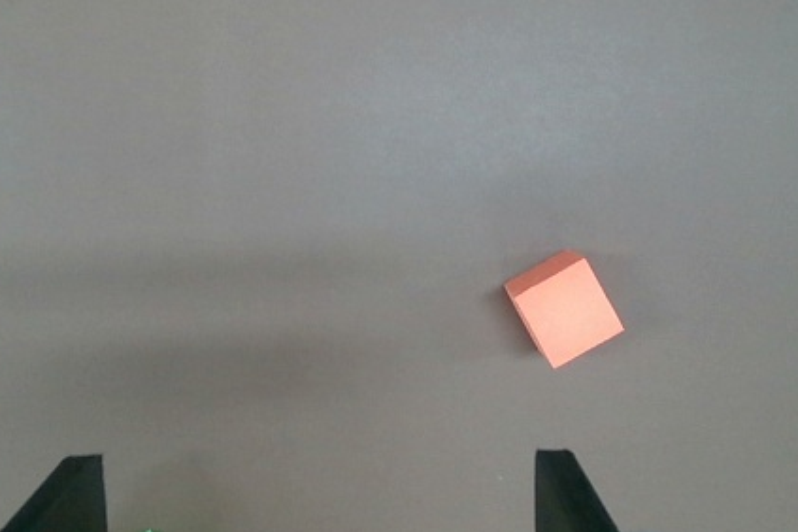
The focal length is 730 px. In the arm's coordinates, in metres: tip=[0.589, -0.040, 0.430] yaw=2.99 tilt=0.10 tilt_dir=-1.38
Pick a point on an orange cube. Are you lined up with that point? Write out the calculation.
Orange cube: pixel (559, 299)
Spot straight below the gripper: (369, 260)
Gap right in the image ~ 0.141 m
Gap up in the image ~ -0.024 m
Image right, in the arm's axes = (cos(yaw), sin(yaw)) = (cos(2.99), sin(2.99)) = (-0.989, 0.151)
Image up, in the arm's axes = (-sin(yaw), cos(yaw)) = (-0.151, -0.989)
Move = gap right * image right + gap up * image up = 0.141 * (-0.989, 0.151) + (-0.024) * (-0.151, -0.989) = (-0.136, 0.045) m
Goal = tip + move = (0.589, -0.040) + (-0.136, 0.045) = (0.453, 0.005) m
Length of the move = sqrt((-0.136)**2 + 0.045**2) = 0.143 m
Lined up (within 0.02 m)? 0.143 >= 0.02, so no
